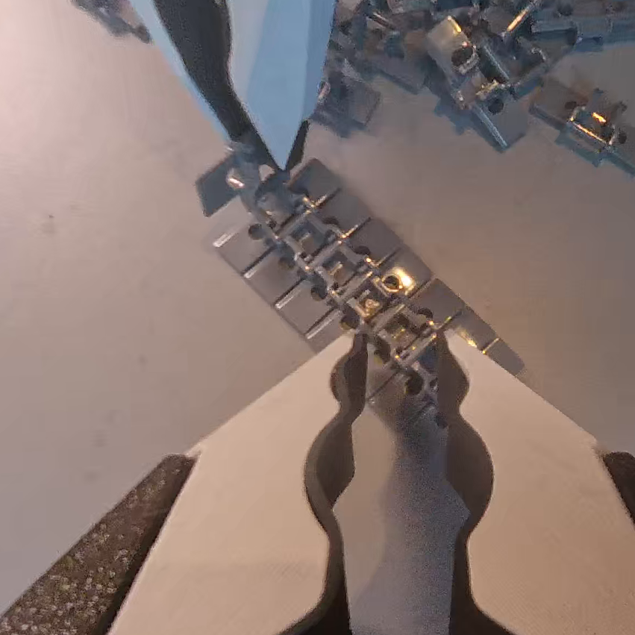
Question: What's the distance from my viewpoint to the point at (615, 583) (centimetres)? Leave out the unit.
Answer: 6.6

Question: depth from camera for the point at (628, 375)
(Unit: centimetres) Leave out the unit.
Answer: 15.8

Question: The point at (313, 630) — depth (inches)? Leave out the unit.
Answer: 2.6

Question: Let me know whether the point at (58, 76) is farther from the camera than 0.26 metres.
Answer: no

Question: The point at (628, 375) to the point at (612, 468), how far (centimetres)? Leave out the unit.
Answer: 8.5

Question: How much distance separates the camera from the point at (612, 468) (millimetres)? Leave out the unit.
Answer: 85

